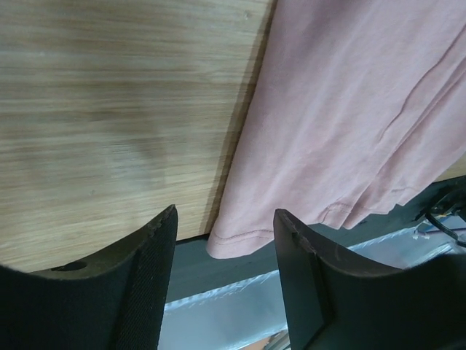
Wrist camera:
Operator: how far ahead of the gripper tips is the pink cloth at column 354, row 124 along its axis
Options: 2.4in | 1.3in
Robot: 2.4in
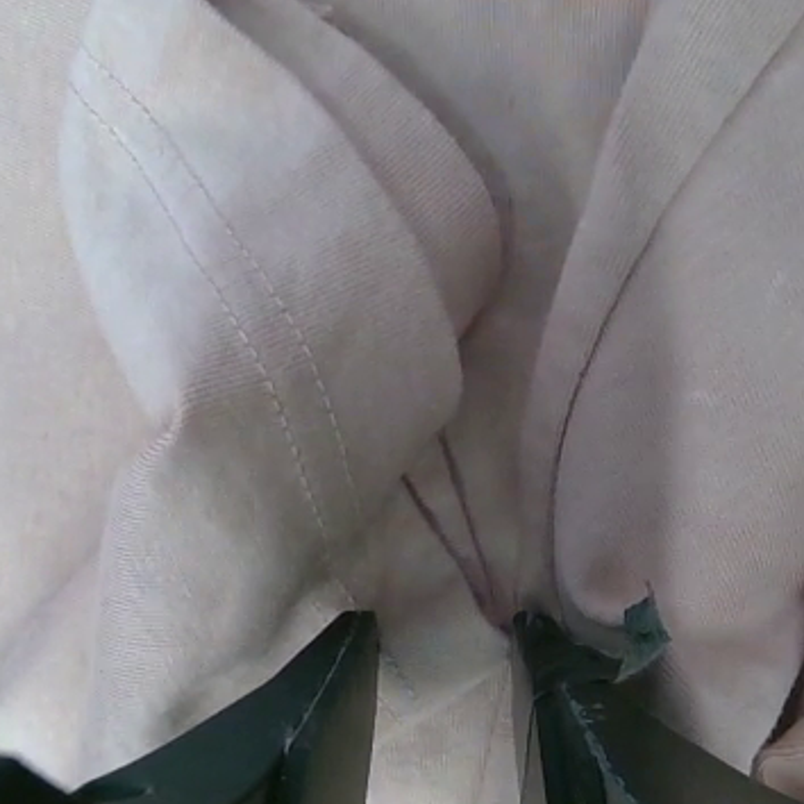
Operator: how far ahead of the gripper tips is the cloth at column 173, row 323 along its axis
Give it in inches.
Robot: 0.3in.
